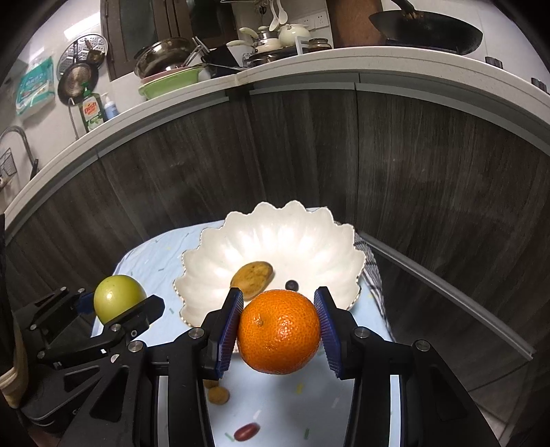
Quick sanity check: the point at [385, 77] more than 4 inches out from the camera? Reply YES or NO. YES
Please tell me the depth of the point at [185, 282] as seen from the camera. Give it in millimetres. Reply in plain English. Looking through the camera, the point at [185, 282] is about 303 millimetres away.
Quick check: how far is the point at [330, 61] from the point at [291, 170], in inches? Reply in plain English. Measured in 3D, the distance from the point at [330, 61] to the point at [291, 170] is 13.0 inches.
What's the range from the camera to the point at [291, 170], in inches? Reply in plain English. The range from the camera to the point at [291, 170] is 22.0 inches.
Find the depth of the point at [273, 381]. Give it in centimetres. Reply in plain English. In this image, the depth of the point at [273, 381] is roughly 22.6 centimetres.
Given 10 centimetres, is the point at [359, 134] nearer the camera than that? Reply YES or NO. NO
